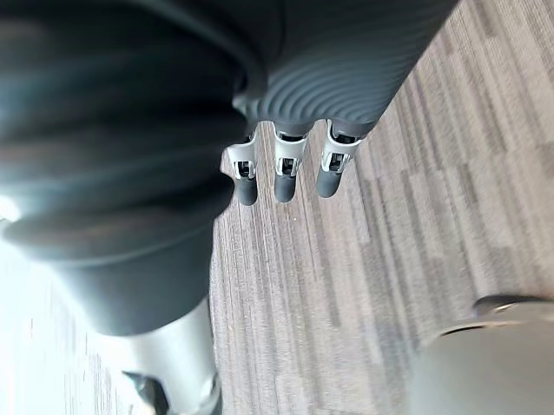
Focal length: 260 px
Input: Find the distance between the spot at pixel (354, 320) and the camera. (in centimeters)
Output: approx. 59.9 cm
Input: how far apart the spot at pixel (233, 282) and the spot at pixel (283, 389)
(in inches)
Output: approx. 12.1 in
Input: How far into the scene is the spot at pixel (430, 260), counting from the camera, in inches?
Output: approx. 21.3 in
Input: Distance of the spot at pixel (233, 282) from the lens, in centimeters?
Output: approx. 77.8 cm
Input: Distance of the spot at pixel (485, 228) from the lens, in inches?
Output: approx. 19.9 in
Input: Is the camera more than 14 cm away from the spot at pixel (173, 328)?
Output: no
